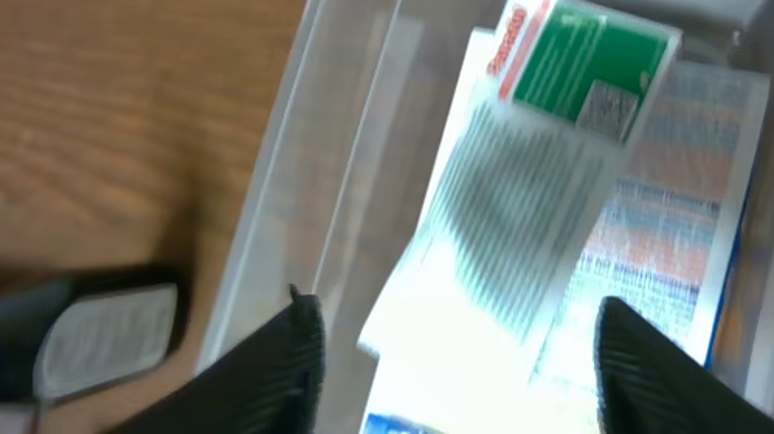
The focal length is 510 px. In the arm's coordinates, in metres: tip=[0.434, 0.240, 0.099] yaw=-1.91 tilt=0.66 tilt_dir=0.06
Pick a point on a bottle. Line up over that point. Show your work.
Bottle: pixel (79, 332)
Spot straight below the gripper: (511, 305)
Error right in the image ≈ -0.165 m
Error up in the image ≈ -0.017 m
Image right, in the arm's axes = (cos(yaw), sin(yaw)) = (cos(-1.91), sin(-1.91)) = (-0.333, -0.943)
Image up, in the arm's axes = (-sin(yaw), cos(yaw)) = (0.943, -0.333)
Move = error right · image right + error up · image up = -0.165 · (-0.333, -0.943) + (-0.017) · (0.943, -0.333) = (0.039, 0.161) m
Target = tip + move = (0.434, 0.240) + (0.039, 0.161) = (0.473, 0.401) m
Distance to move = √(0.039² + 0.161²) = 0.166 m
Already lined up (within 0.02 m)? 0.166 ≥ 0.02, so no
